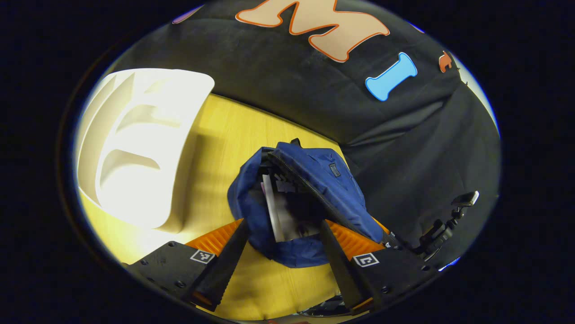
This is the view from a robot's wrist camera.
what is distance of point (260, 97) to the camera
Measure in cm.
42.7 cm

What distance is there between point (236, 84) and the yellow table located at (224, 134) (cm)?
18.8 cm

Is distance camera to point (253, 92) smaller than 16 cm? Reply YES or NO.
NO

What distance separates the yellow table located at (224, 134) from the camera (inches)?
14.8 in

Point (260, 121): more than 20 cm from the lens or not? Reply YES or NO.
YES

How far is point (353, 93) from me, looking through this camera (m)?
0.410 m

